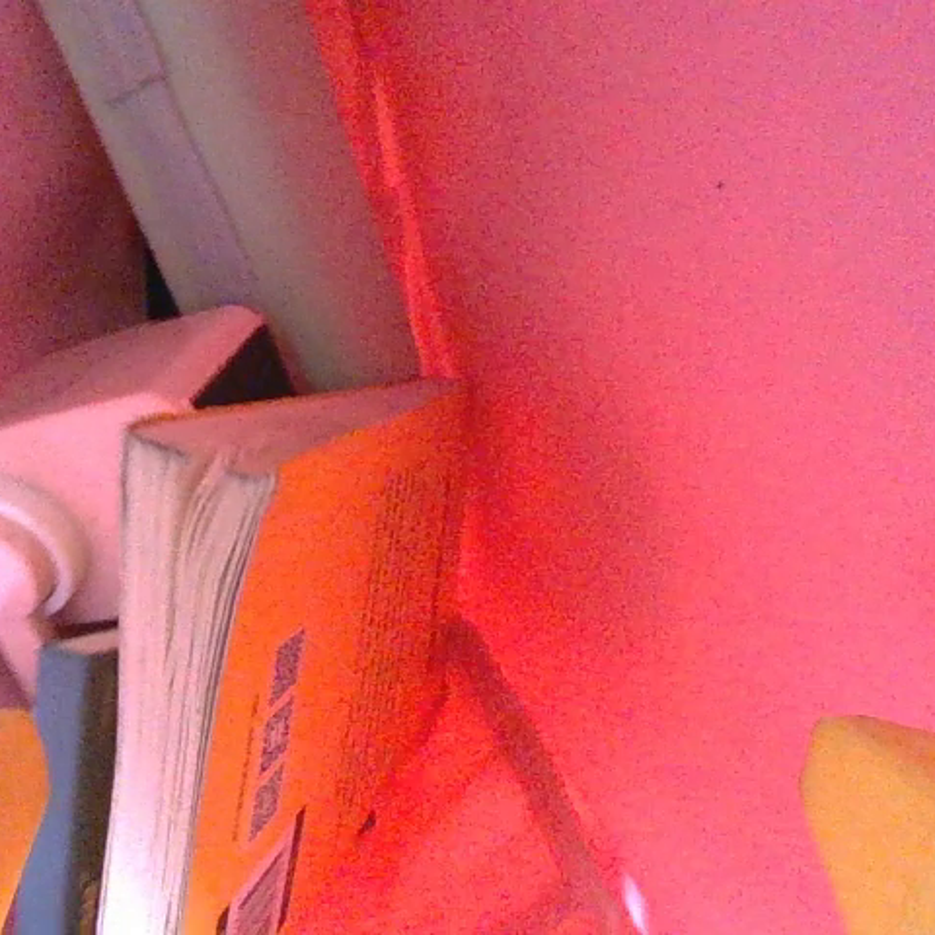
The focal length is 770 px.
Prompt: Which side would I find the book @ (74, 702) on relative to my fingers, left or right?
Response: Confirmed: left.

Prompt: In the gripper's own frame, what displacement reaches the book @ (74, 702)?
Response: Move the gripper 64 mm to the left, 29 mm down and 39 mm forward.

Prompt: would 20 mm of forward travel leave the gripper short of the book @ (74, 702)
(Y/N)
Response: Y

